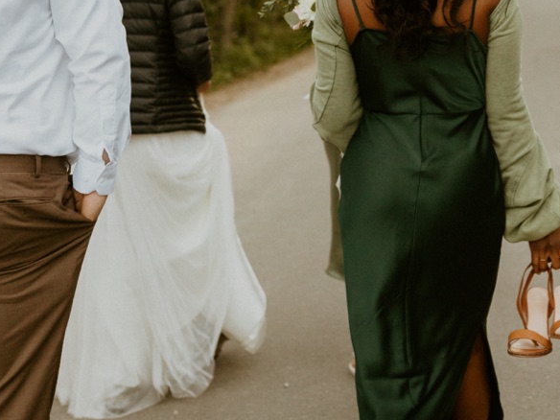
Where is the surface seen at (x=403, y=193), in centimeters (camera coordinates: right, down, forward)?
(37, -5, 329)

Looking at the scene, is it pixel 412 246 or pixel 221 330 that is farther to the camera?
pixel 221 330

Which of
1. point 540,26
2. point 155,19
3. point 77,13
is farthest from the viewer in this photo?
point 540,26

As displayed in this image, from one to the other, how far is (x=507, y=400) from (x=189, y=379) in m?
1.43

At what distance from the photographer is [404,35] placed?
124 inches

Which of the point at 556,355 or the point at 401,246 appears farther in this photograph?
the point at 556,355

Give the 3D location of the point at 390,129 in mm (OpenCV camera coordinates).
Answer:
(334, -241, 3312)

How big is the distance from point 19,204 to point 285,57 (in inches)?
606

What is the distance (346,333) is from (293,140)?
214 inches

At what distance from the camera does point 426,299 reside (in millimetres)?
3379

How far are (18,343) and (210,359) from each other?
7.15 feet

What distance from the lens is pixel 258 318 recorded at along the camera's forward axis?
17.8ft

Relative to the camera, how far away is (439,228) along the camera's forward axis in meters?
3.31

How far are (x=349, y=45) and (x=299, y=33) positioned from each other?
8.39 ft

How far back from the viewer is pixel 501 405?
168 inches

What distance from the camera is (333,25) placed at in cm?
325

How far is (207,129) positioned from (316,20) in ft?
6.68

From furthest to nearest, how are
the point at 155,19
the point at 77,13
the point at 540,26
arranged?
1. the point at 540,26
2. the point at 155,19
3. the point at 77,13

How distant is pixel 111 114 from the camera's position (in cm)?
308

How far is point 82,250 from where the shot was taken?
3287 mm

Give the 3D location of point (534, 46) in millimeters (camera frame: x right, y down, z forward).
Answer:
(3963, -2542, 16763)

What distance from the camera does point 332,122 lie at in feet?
11.1

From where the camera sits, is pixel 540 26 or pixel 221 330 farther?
pixel 540 26
